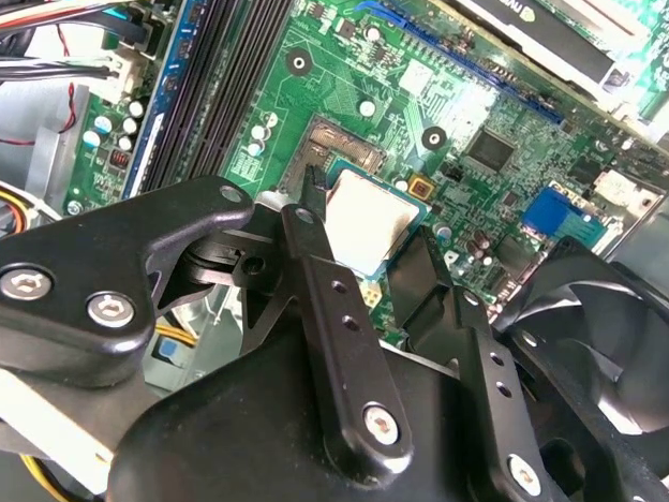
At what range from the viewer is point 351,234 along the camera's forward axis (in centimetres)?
15.0

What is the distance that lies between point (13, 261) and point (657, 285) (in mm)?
219

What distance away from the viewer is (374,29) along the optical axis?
18.9cm

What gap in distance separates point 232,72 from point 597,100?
0.149 meters

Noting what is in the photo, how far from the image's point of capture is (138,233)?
8.0cm

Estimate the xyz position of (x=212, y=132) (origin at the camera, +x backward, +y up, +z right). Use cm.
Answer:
(-20.5, 5.8, -5.9)

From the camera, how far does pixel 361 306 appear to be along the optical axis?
0.286 ft

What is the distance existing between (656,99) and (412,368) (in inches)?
8.27

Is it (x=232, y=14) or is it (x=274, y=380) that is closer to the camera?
(x=274, y=380)

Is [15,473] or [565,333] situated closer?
[565,333]

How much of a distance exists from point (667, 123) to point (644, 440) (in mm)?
165

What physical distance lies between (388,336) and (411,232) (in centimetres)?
13.1

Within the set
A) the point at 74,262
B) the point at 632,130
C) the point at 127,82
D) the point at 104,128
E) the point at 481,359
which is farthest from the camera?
the point at 104,128

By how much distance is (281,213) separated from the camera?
0.116m

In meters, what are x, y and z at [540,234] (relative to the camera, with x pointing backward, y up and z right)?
(-0.234, 0.009, 0.114)

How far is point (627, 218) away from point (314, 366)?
19.4 cm

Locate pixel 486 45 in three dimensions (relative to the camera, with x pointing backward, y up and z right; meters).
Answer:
(-0.137, 0.067, 0.049)

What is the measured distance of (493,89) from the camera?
0.202 meters

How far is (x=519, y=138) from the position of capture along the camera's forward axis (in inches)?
8.42

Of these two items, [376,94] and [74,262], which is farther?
[376,94]

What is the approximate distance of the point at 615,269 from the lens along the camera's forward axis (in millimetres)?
161

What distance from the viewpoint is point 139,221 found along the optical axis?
0.270 feet

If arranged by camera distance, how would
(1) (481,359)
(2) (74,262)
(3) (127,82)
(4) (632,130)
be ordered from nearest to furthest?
1. (2) (74,262)
2. (1) (481,359)
3. (4) (632,130)
4. (3) (127,82)
